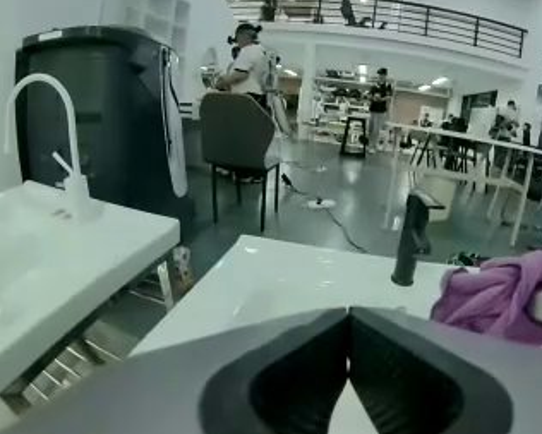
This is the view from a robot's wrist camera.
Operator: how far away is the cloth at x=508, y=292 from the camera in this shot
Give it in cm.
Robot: 13.3cm
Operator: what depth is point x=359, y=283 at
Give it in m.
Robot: 0.442m
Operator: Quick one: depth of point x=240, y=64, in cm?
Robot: 196.5cm
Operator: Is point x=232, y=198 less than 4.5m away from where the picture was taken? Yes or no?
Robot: yes
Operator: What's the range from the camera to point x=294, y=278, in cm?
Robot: 46.5cm
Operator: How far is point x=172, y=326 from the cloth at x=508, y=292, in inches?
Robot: 15.4in
